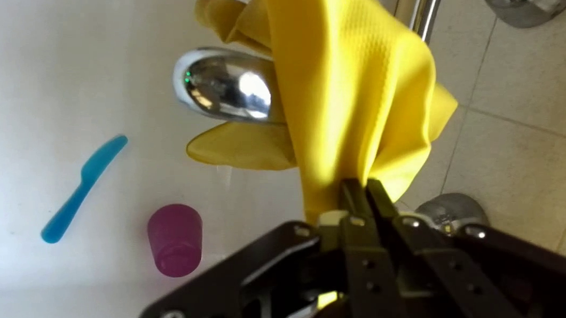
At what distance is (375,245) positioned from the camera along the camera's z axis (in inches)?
4.36

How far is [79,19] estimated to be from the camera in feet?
1.486

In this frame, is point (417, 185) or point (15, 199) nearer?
point (417, 185)

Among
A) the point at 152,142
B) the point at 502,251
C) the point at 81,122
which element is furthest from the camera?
the point at 152,142

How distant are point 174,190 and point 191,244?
9.3 centimetres

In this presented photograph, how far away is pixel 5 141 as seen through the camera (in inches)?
18.38

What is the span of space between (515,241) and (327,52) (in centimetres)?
8.7

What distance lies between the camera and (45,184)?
0.499m

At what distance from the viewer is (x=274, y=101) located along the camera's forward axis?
0.158m

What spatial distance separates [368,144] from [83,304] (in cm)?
49.5

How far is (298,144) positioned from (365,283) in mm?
76

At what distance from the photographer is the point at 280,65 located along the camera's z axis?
15.3 cm

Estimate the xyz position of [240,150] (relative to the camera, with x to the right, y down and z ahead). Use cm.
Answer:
(-2.0, -0.4, 18.3)

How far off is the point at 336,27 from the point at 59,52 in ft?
1.392

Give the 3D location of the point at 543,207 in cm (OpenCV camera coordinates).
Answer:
(17.5, 3.3, 26.0)

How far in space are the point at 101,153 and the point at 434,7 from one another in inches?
16.92

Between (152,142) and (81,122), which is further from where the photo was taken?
(152,142)

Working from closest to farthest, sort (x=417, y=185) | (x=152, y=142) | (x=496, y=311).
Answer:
(x=496, y=311), (x=417, y=185), (x=152, y=142)

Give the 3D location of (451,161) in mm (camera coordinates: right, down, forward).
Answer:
(145, 2, 336)

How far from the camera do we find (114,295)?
1.732 ft

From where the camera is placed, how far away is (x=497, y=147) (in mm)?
295

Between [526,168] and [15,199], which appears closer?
[526,168]

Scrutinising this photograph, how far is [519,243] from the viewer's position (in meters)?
0.114
